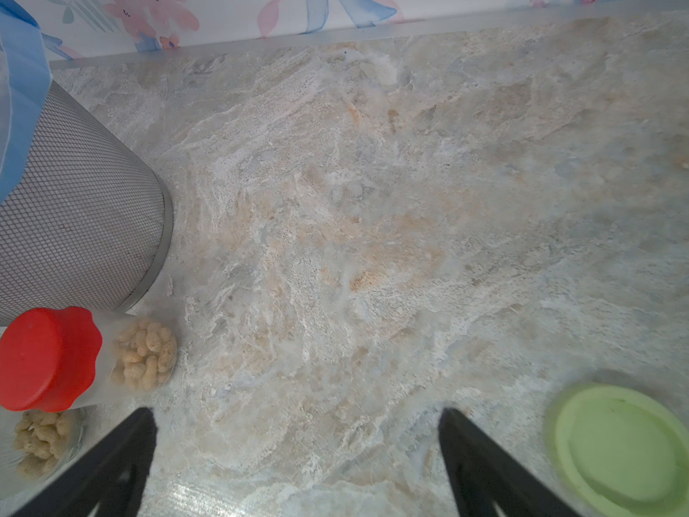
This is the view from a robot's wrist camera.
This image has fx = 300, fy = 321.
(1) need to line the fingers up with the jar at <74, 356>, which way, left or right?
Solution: Should be left.
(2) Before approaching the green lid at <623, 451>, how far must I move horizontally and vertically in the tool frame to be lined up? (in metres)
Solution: Shift 0.226 metres to the right and 0.120 metres down.
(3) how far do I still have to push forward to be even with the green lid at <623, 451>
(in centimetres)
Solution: 6.8 centimetres.
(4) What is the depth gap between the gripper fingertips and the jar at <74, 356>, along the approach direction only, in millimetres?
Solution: Roughly 94 millimetres.
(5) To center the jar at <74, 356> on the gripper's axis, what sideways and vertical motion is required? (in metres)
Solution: To center the jar at <74, 356> on the tool axis, the gripper moves 0.162 metres to the left and 0.066 metres down.
